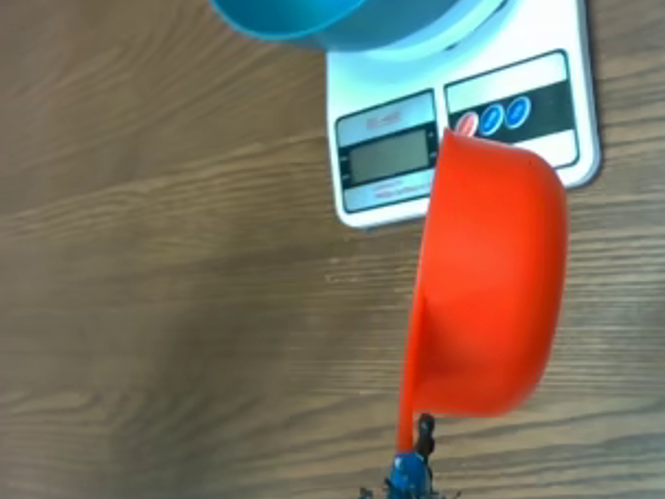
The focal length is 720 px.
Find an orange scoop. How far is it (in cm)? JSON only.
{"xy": [490, 275], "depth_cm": 13.5}
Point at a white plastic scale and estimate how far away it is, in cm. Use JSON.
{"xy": [486, 75], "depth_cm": 35.4}
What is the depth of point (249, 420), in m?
0.451
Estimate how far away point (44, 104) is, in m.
0.642
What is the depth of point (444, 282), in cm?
13.4
